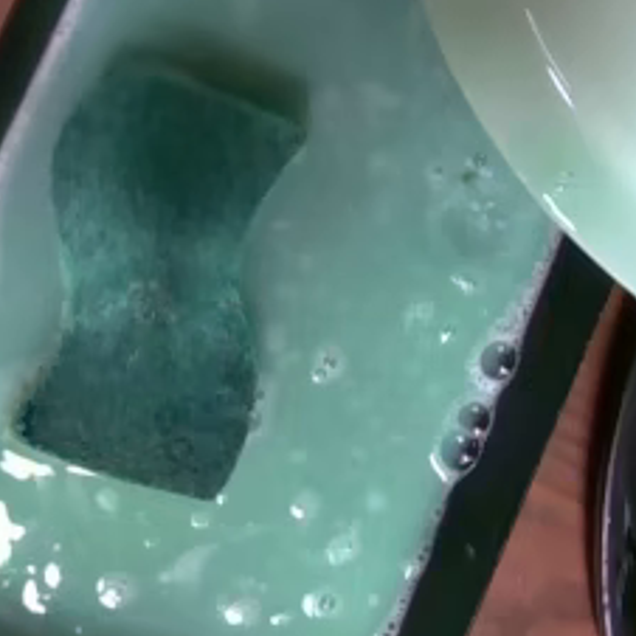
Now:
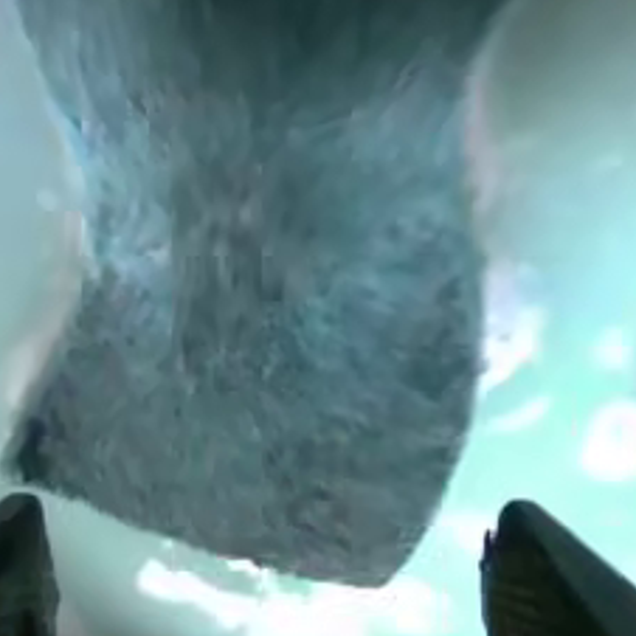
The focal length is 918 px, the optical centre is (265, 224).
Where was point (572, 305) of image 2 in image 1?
[299, 356]
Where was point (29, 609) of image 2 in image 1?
on the gripper
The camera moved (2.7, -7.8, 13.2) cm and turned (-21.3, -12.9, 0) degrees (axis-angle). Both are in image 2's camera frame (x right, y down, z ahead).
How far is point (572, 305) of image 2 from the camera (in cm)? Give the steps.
Same point in image 1: (299, 356)
Lens distortion: small
Without the rotation = (299, 356) rotated by (21.3, 12.9, 0) degrees = (516, 7)
Parallax in y = 7 − 305 = -298 px
Pixels from centre = 7 − 224 = -217 px
Depth = (focal length × move down − pixels from centre × move ahead) ÷ parallax = (918 × (-7.8) − (-217) × 13.2) ÷ (-298) = (-7160.4 − (-2864.4)) ÷ (-298) = -4296 ÷ (-298) = 14.4 cm
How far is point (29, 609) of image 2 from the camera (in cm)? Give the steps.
Same point in image 1: it moves with the camera, so can't triangulate
Depth ≈ 8.9 cm
